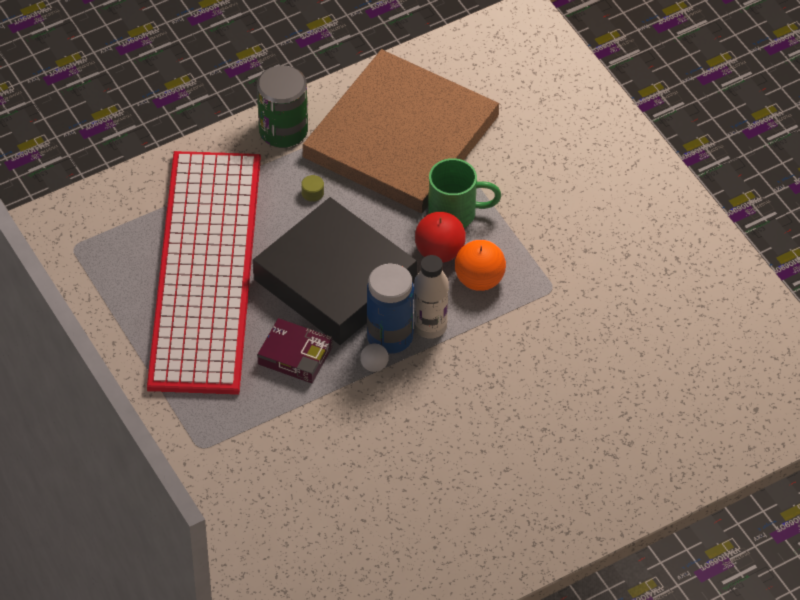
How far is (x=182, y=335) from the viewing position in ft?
13.95

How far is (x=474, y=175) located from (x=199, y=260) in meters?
0.42

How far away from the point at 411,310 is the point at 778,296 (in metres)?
0.54

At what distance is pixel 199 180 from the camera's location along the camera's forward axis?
14.516 feet

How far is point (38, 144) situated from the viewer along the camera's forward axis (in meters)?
5.71

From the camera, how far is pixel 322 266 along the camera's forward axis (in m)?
4.29

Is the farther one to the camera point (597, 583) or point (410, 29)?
point (410, 29)

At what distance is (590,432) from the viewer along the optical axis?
4174 mm

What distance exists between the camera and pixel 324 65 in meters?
5.83

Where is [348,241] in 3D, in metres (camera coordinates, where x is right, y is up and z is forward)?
(-0.074, 0.084, 4.316)

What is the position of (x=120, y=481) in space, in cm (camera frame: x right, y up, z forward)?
(-34.1, -22.1, 365.6)

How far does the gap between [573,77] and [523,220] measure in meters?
0.29

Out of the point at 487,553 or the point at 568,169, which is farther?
the point at 568,169

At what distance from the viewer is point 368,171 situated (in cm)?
441.8

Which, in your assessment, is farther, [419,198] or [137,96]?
[137,96]

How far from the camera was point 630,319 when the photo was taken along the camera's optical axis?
429.4 cm

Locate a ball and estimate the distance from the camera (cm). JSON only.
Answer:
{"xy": [374, 357], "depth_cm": 420.5}

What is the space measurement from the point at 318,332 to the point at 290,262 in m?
0.12

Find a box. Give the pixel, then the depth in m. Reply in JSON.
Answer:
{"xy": [328, 268], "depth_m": 4.286}
